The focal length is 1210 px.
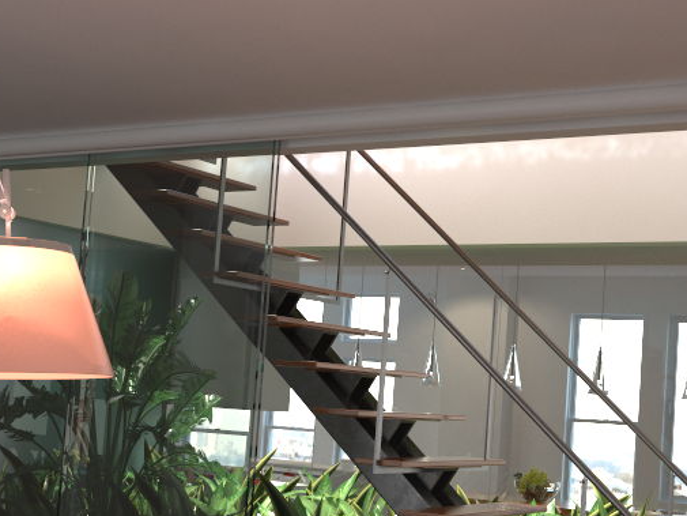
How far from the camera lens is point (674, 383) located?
232 inches

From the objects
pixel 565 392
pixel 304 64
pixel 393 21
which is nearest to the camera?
pixel 393 21

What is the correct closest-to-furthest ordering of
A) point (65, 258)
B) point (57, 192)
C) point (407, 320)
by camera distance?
1. point (65, 258)
2. point (57, 192)
3. point (407, 320)

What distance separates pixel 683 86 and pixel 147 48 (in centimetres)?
153

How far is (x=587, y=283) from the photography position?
6244 mm

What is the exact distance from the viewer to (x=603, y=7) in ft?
9.29

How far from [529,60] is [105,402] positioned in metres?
2.23

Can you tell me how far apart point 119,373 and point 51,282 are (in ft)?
8.20

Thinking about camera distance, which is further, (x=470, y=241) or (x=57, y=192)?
(x=470, y=241)

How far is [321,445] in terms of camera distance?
710 centimetres

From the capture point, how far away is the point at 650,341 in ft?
19.7

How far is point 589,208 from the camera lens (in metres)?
6.14

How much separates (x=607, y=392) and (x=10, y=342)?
4446 mm

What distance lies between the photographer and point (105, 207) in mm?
4806

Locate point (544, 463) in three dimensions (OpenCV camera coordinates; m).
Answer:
(1.06, 1.08, 6.24)

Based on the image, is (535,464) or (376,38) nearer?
(376,38)

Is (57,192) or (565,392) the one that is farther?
(565,392)

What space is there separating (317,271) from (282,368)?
2.49m

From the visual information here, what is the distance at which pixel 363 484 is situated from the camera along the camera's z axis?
680 cm

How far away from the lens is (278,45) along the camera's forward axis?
11.2 ft

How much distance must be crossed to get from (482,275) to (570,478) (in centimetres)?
171

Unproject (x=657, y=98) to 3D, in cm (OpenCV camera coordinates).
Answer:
(90, -46, 340)

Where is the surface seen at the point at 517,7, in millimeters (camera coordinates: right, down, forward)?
(418, -600, 2893)
